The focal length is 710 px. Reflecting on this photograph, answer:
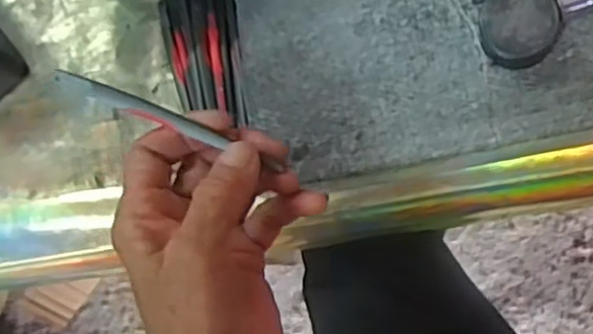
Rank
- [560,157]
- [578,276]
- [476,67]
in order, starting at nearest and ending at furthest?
1. [476,67]
2. [560,157]
3. [578,276]

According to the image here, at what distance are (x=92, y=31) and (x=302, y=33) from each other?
0.527 ft

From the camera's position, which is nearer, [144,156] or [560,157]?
[144,156]

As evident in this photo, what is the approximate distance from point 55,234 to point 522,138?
0.299 metres

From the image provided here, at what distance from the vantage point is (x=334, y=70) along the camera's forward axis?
36.9cm

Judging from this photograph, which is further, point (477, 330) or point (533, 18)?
point (477, 330)

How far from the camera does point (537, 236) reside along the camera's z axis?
0.892 meters

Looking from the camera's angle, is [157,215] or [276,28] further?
[276,28]

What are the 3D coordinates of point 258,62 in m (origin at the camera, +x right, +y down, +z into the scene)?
(-0.019, -0.055, 0.380)

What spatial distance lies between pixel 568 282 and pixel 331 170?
623mm

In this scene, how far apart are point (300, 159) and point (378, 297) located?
0.151 meters

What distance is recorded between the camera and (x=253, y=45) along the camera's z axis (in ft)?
1.253

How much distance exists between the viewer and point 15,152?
0.469 metres

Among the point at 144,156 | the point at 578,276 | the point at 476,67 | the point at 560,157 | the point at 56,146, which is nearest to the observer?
the point at 144,156

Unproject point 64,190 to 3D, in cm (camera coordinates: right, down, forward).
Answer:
(-14.1, 1.5, 46.3)

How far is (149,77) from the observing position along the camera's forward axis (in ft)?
1.495

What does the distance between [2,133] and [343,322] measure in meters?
0.249

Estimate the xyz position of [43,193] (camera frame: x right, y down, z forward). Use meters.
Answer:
(-0.155, 0.017, 0.466)

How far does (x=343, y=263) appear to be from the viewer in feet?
1.581

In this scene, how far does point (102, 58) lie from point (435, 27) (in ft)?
0.714

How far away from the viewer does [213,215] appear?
279 millimetres

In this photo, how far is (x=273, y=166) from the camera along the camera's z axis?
0.311 meters

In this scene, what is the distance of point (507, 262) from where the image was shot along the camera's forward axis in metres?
0.892
